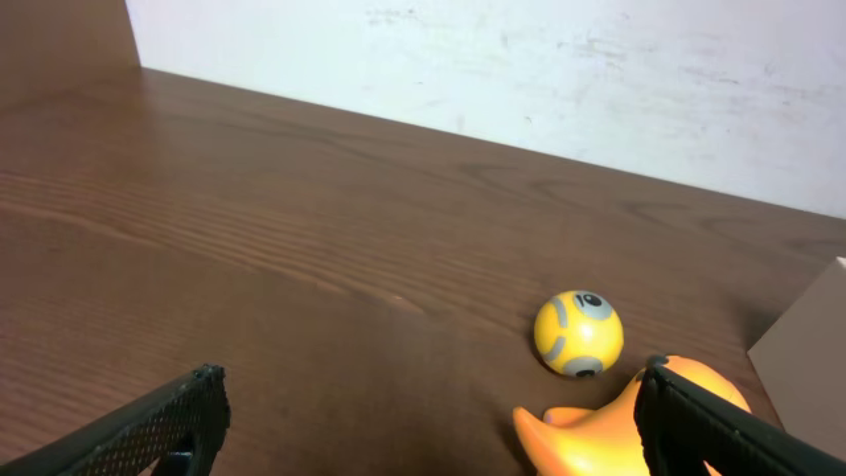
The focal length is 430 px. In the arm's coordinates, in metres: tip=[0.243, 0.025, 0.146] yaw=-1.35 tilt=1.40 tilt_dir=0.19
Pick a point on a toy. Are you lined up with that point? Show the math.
Toy: pixel (602, 430)
Where the gripper would land if lowered straight down: below the picture
Error right in the picture ≈ 0.105 m
Error up in the picture ≈ 0.057 m
Picture right, in the arm's axes = (cos(yaw), sin(yaw)) = (cos(-1.35), sin(-1.35)) = (0.219, -0.976)
Picture up, in the arm's axes = (-sin(yaw), cos(yaw)) = (0.976, 0.219)
Move = error right × picture right + error up × picture up = 0.105 × (0.219, -0.976) + 0.057 × (0.976, 0.219) = (0.079, -0.090) m
New position = tip + move = (0.243, 0.025) + (0.079, -0.090) = (0.322, -0.065) m
Distance to move = √(0.079² + (-0.090)²) = 0.120 m
Lined up (within 0.02 m)? 0.120 ≥ 0.02, so no
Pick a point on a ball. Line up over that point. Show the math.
Ball: pixel (579, 332)
Where the gripper would land if lowered straight down: below the picture
Error right in the picture ≈ 0.117 m
Error up in the picture ≈ 0.128 m
Picture right, in the arm's axes = (cos(yaw), sin(yaw)) = (cos(-1.35), sin(-1.35)) = (0.219, -0.976)
Picture up, in the arm's axes = (-sin(yaw), cos(yaw)) = (0.976, 0.219)
Move = error right × picture right + error up × picture up = 0.117 × (0.219, -0.976) + 0.128 × (0.976, 0.219) = (0.151, -0.086) m
New position = tip + move = (0.243, 0.025) + (0.151, -0.086) = (0.394, -0.061) m
Distance to move = √(0.151² + (-0.086)²) = 0.174 m
Already lined up (within 0.02 m)? 0.174 ≥ 0.02, so no
